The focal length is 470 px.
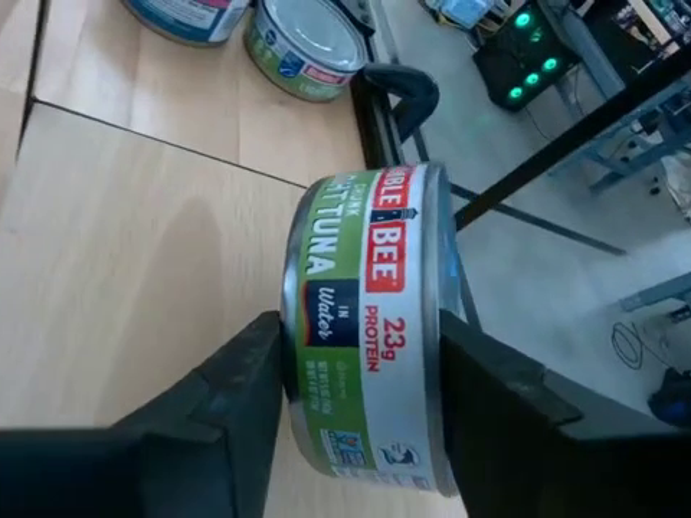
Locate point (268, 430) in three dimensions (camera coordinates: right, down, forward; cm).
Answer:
(-1.5, 3.3, 8.8)

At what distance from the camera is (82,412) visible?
0.504 feet

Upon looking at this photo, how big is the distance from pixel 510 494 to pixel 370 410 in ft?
0.117

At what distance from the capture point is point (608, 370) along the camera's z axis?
6.989 feet

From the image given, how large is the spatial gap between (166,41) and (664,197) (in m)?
4.585

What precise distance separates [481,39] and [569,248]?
159.5cm

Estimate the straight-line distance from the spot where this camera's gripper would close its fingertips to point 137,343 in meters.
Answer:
0.106

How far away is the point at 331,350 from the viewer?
0.101 m

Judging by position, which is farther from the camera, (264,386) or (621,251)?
(621,251)

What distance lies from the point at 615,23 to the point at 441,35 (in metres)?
0.975

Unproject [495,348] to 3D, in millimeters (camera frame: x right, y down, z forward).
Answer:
(26, 16, 84)

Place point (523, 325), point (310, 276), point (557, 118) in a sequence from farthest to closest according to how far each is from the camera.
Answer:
point (557, 118) > point (523, 325) > point (310, 276)

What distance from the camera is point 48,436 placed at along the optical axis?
3.4cm

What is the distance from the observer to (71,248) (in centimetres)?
17.9

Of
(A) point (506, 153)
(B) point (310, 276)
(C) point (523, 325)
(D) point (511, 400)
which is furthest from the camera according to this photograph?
(A) point (506, 153)

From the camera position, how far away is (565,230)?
2601mm

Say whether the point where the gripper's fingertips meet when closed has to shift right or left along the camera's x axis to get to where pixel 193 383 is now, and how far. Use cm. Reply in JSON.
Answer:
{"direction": "left", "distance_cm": 2.2}

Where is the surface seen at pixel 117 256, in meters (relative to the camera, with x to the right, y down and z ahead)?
(-0.096, -0.001, 0.189)

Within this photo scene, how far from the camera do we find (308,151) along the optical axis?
0.299 m

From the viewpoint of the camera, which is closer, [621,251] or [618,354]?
[618,354]

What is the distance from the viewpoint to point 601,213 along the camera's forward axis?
3.044 metres

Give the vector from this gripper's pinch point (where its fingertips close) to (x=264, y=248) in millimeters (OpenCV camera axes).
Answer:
(-42, -24, 129)

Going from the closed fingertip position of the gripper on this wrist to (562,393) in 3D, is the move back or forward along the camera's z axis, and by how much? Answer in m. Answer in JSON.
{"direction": "back", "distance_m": 0.041}

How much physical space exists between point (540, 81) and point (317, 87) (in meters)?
2.950

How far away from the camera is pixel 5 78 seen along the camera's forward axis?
19.6 cm

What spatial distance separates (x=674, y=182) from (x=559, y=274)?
2.247 metres

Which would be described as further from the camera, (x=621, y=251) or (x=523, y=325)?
(x=621, y=251)
